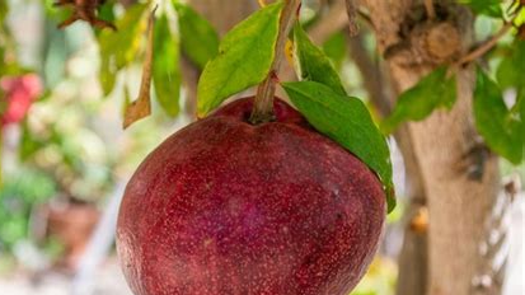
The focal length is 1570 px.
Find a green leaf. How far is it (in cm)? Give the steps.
Location: (345, 127)
Endpoints: (300, 82), (394, 206)
Size in pixels = √((394 - 300)² + (206 - 82)²) = 156 px
True size ≈ 5.6 cm
Distance from the camera = focal length × true size / size in pixels = 1570 × 5.6 / 156 = 56.4 cm
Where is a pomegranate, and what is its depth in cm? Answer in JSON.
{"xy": [247, 233], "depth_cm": 52.4}
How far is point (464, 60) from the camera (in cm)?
70.9
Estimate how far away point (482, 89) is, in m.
0.708
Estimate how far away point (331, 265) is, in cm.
53.7
